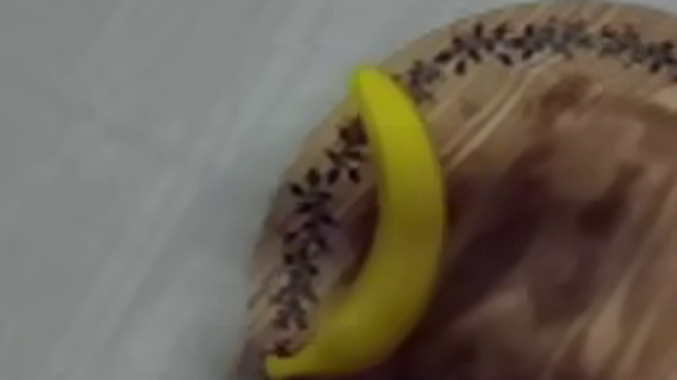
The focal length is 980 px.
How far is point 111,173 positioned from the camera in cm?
50.6

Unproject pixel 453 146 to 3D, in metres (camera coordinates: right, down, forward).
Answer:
(0.055, -0.021, 0.466)

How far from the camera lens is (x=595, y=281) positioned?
438 mm

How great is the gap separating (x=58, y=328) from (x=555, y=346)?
0.828 ft

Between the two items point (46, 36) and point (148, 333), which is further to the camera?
point (46, 36)

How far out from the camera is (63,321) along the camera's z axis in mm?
491

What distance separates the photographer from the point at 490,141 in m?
0.465

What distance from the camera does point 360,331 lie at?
42.8 centimetres

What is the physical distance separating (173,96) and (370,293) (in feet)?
0.526

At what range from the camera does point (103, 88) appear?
519mm

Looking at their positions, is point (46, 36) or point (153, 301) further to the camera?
point (46, 36)

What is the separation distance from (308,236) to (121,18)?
0.171 m

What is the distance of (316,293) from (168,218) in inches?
3.57

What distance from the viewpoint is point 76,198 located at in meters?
0.507

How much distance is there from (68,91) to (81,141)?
32 mm

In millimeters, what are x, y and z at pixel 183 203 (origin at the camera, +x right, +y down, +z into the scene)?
(-79, 7, 492)

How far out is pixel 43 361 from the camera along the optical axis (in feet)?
1.602

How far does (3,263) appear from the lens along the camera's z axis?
0.507 metres

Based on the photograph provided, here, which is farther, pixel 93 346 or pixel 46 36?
pixel 46 36

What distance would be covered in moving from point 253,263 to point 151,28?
0.489 ft

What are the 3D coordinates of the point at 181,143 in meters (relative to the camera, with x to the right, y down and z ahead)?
(-0.082, -0.024, 0.501)
